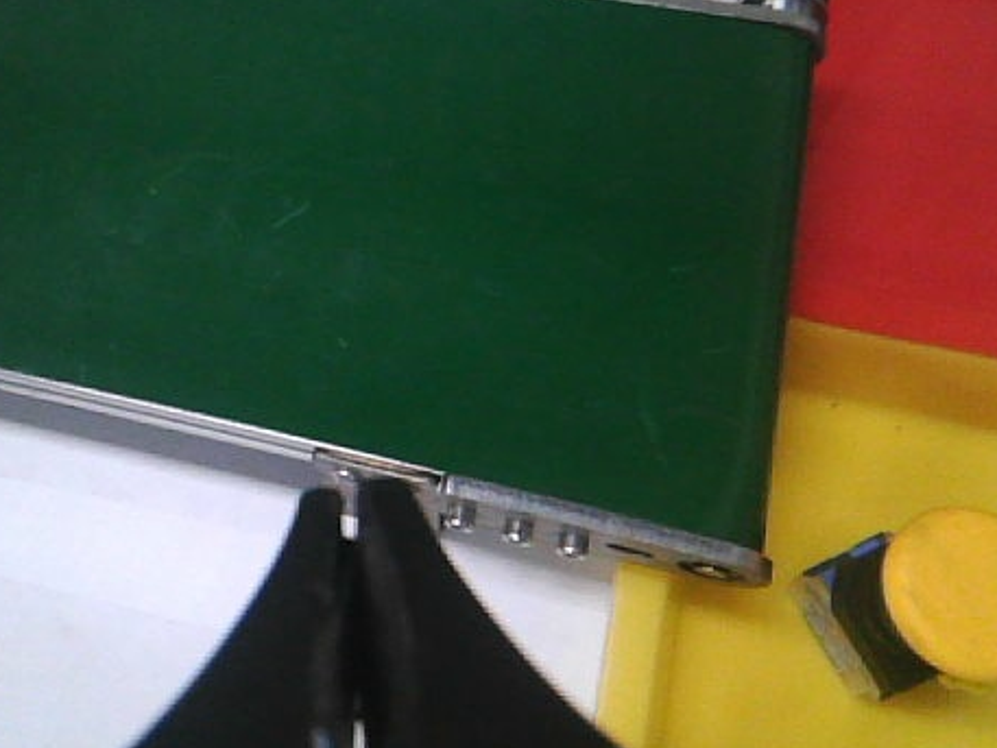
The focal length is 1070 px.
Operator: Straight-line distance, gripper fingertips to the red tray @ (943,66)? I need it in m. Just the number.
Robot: 0.350
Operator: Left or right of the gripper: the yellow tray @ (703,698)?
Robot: right
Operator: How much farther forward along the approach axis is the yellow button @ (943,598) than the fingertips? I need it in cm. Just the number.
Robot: 10.5
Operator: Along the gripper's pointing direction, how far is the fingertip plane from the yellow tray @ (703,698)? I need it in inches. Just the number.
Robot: 5.8
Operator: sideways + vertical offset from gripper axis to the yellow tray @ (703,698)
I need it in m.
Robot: right: 0.097 and down: 0.148
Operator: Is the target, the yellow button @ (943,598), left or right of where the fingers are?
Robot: right
